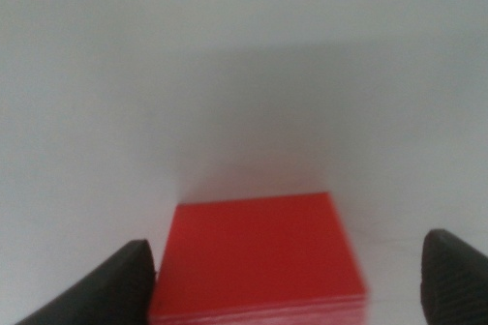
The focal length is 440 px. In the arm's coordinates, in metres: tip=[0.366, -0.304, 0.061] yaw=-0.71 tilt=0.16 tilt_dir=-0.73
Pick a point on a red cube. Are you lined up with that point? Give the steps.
Red cube: at (258, 274)
Going straight down, the gripper lands at: (293, 272)
Error right in the picture ≈ -0.010 m
Error up in the picture ≈ 0.004 m
Picture right, in the arm's axes = (cos(yaw), sin(yaw)) = (cos(-0.71), sin(-0.71)) = (0.758, -0.652)
Picture up, in the arm's axes = (-sin(yaw), cos(yaw)) = (0.652, 0.758)
Move = error right × picture right + error up × picture up = -0.010 × (0.758, -0.652) + 0.004 × (0.652, 0.758) = (-0.005, 0.010) m
Goal = tip + move = (0.366, -0.304) + (-0.005, 0.010) = (0.361, -0.294) m
Distance to move = √((-0.005)² + 0.010²) = 0.011 m
Lined up (within 0.02 m)? 0.011 < 0.02, so yes
